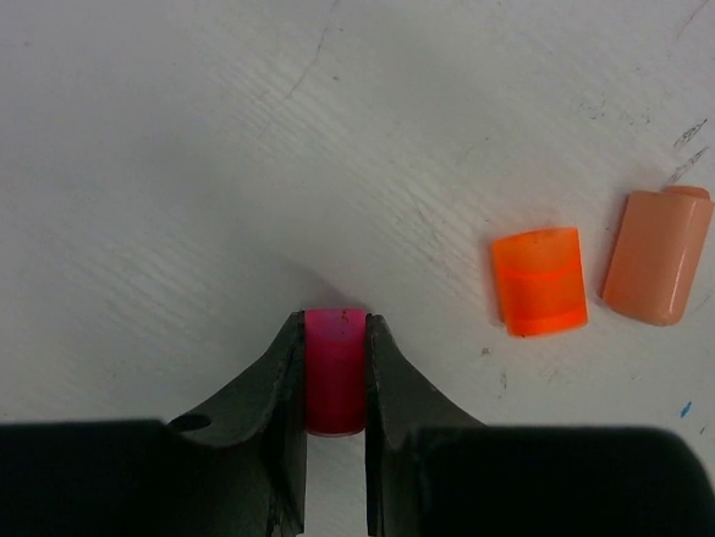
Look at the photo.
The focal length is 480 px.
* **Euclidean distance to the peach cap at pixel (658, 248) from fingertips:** 9.6 cm
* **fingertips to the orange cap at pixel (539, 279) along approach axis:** 0.6 cm
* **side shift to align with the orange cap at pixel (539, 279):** 5.7 cm right
